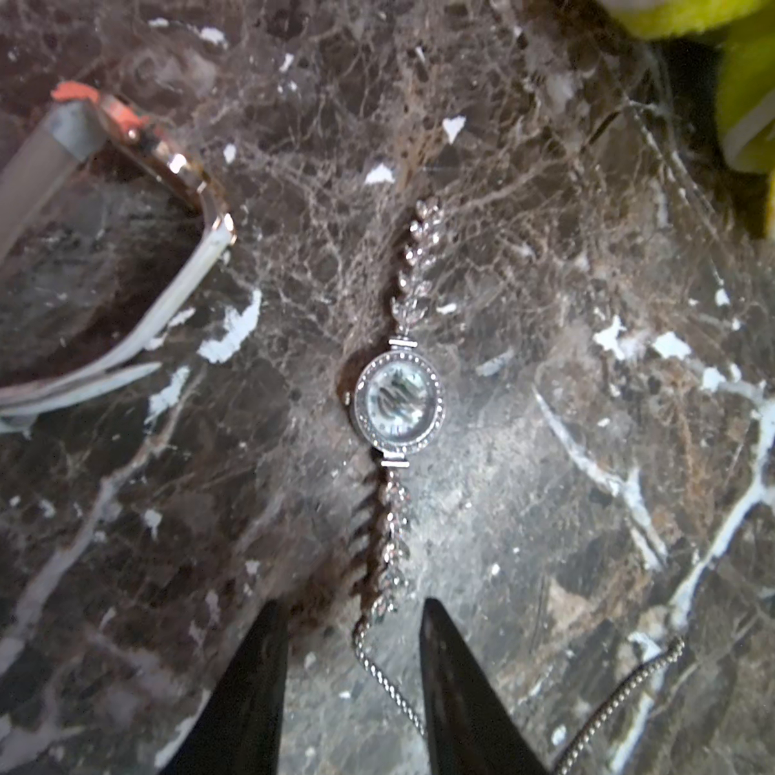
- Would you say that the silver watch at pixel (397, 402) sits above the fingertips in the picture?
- Yes.
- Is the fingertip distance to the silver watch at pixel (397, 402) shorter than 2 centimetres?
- No.
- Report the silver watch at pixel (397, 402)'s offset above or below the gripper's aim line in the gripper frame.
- 2.6 centimetres up.
